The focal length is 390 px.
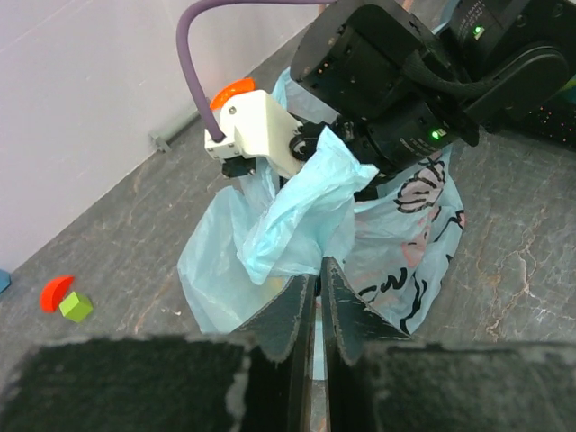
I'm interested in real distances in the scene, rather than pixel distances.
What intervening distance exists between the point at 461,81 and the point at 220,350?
237 millimetres

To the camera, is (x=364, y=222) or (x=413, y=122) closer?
(x=413, y=122)

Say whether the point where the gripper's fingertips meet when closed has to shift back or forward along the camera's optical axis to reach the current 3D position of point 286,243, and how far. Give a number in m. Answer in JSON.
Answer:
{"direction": "back", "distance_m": 0.020}

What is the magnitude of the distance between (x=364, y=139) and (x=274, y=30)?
54.3 cm

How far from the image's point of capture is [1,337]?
1.883 feet

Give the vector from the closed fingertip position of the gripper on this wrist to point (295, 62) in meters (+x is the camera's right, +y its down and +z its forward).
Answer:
(-0.007, -0.115, 0.095)

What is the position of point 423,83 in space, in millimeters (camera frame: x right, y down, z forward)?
(78, -77, 219)

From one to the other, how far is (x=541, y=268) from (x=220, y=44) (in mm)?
600

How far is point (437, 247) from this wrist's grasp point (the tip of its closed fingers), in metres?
0.236

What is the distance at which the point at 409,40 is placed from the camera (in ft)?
0.695

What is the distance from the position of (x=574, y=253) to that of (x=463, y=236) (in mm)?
93

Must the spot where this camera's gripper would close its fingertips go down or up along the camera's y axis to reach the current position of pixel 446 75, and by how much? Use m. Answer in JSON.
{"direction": "up", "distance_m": 0.102}

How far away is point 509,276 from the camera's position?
326mm

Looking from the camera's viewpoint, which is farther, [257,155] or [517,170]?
[517,170]

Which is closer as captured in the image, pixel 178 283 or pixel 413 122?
pixel 413 122

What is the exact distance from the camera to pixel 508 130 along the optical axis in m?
0.413

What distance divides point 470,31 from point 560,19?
1.90 inches

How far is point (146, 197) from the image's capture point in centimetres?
62.9

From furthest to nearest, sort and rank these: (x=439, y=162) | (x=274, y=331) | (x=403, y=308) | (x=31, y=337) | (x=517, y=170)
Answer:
1. (x=31, y=337)
2. (x=517, y=170)
3. (x=403, y=308)
4. (x=439, y=162)
5. (x=274, y=331)

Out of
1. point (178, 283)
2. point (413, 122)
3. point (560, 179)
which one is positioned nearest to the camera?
point (413, 122)

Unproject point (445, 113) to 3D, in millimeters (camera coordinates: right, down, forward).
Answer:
(103, -67, 245)

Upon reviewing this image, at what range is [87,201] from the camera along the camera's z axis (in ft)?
2.224

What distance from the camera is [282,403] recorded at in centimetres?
5.2

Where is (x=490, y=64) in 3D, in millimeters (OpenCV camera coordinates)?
(114, -85, 208)

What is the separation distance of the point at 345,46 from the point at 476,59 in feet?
0.252

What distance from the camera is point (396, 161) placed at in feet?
0.876

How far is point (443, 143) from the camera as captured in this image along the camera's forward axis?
0.253 metres
